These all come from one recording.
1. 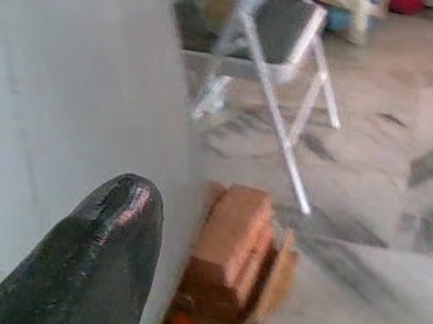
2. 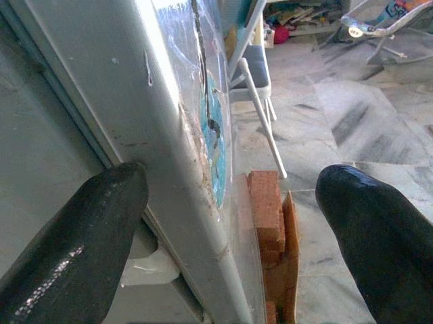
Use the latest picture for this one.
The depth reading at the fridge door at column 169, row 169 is 10.0 centimeters.
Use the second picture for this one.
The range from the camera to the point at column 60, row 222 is 6.2 centimeters.
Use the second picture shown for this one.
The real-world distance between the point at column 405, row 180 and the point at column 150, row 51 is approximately 109.2 centimeters.
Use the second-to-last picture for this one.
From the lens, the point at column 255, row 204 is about 91.5 centimeters away.
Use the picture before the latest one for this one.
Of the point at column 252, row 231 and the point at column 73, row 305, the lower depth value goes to the point at column 73, row 305.
